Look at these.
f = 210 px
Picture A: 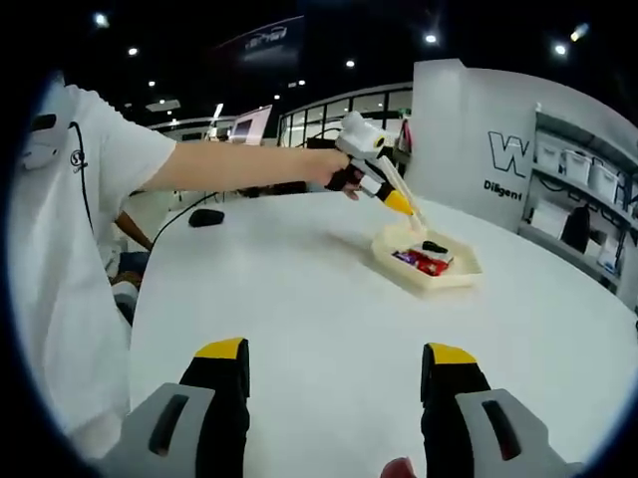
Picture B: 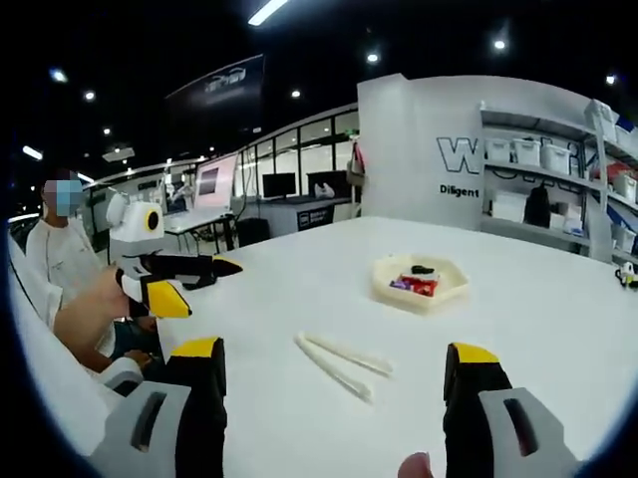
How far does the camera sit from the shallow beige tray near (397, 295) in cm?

35.9 centimeters

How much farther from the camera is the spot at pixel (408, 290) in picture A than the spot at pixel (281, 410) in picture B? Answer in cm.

11.7 centimeters

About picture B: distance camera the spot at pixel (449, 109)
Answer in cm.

197.7 centimeters

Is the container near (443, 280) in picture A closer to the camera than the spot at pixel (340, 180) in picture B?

yes

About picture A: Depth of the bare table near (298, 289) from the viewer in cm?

27.1 centimeters

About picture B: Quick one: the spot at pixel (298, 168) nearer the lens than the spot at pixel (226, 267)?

no

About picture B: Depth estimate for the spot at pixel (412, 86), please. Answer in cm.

217.4 centimeters

